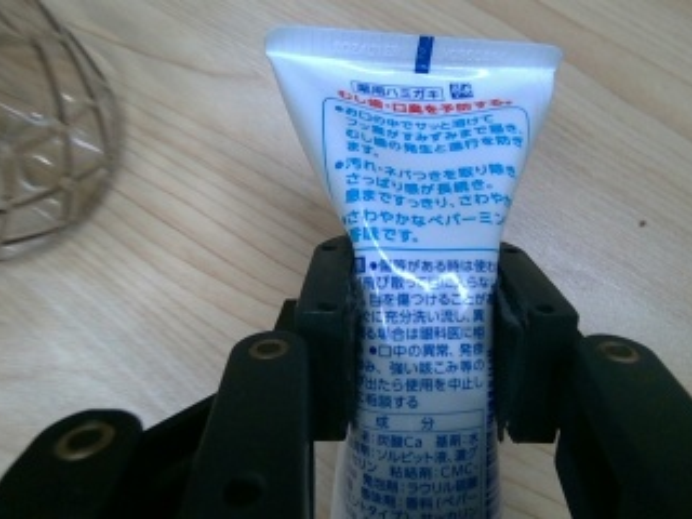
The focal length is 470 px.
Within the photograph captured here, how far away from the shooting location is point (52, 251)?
0.135 metres

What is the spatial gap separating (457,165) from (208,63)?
0.315 feet

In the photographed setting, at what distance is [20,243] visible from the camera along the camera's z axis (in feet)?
0.439

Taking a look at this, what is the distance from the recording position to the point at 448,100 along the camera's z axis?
8.2 cm

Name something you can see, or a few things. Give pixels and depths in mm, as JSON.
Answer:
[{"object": "white toothpaste tube", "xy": [418, 206], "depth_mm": 80}]

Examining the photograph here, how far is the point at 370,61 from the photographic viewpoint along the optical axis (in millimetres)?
84

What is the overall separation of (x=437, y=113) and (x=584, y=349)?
4.6 cm

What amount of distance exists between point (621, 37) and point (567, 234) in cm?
6.6

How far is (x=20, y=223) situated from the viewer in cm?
13.2

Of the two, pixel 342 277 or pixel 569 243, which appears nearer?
pixel 342 277

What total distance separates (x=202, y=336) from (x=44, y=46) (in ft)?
0.316

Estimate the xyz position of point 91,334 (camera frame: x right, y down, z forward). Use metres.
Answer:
(-0.069, 0.020, 0.132)

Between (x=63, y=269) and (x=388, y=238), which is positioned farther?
(x=63, y=269)

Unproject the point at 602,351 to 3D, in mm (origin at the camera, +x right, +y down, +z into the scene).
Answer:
(39, 14, 68)

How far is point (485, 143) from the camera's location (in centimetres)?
8.1

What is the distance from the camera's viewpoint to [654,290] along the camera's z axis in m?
0.129

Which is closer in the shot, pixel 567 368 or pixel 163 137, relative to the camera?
pixel 567 368

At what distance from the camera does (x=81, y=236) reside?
136mm
